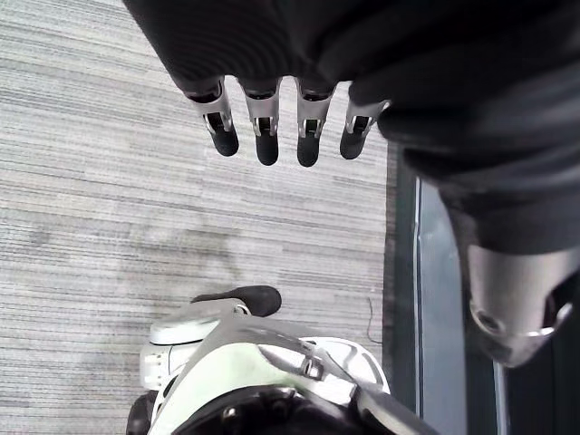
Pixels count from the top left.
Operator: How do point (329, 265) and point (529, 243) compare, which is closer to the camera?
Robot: Going with point (529, 243).
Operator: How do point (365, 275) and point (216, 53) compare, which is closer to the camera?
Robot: Going with point (216, 53).
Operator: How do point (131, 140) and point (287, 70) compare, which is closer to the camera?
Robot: Going with point (287, 70).
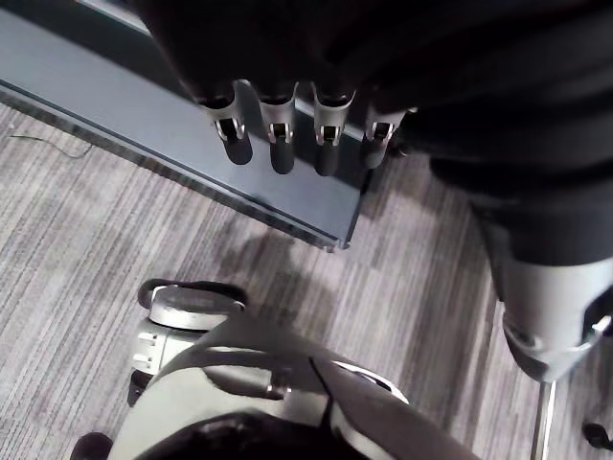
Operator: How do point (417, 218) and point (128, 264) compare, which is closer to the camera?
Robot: Going with point (128, 264).
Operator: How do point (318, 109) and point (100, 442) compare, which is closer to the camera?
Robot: Going with point (318, 109).
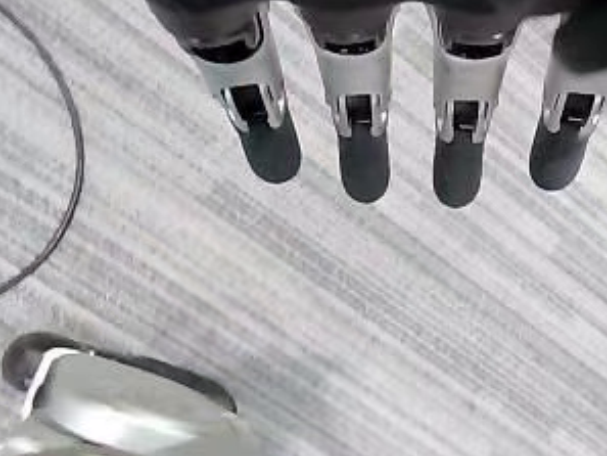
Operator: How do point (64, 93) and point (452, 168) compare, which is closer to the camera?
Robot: Going with point (452, 168).
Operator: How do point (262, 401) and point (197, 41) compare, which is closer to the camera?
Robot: Going with point (197, 41).
